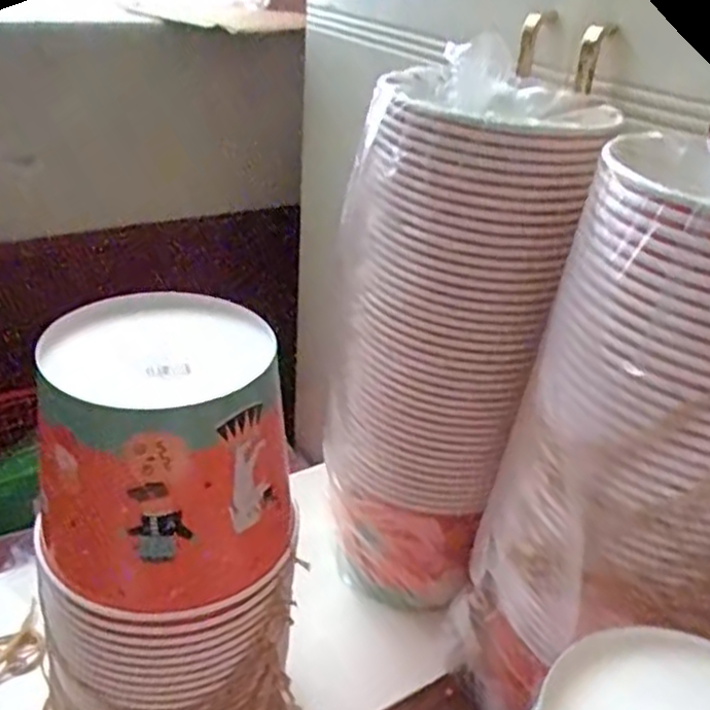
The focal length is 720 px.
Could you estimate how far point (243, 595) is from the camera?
0.42 meters

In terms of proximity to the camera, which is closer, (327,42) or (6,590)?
(6,590)

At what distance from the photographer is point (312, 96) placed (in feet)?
3.99

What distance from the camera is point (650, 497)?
0.37m

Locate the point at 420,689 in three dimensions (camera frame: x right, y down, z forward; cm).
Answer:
(5.3, 27.1, 58.1)

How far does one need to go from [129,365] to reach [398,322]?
7.29 inches

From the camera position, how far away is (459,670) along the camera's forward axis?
1.940ft

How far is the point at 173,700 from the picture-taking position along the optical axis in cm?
44.0

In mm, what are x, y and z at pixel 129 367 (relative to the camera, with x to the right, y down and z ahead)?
(-142, 8, 450)

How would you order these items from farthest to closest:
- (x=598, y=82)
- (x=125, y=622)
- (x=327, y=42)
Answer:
(x=327, y=42) → (x=598, y=82) → (x=125, y=622)

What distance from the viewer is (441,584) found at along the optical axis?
630 mm

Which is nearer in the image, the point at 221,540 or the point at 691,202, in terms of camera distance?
the point at 691,202

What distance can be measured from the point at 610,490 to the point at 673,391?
2.55 inches

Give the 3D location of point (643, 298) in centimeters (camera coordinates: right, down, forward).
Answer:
(13.2, -2.6, 32.7)

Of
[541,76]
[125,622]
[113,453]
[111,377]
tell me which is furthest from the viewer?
[541,76]

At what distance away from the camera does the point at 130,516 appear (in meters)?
0.38

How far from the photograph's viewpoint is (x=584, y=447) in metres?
0.38

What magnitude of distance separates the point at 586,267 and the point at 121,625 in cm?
32.0

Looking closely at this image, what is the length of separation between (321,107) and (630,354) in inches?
39.90

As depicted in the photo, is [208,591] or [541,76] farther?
[541,76]

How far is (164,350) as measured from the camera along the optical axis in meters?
0.46

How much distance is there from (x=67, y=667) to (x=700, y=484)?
0.38 meters
